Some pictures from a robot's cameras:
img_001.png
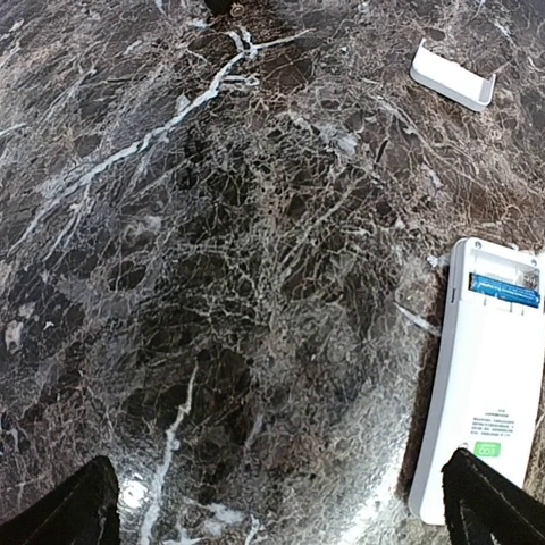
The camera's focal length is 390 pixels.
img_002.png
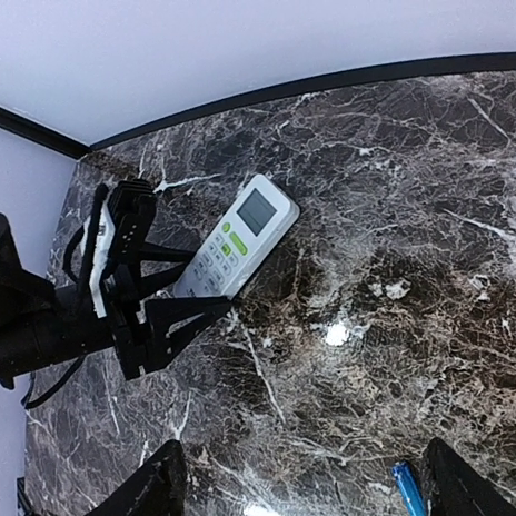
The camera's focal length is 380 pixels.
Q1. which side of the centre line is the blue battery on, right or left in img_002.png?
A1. right

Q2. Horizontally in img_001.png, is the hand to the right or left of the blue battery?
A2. left

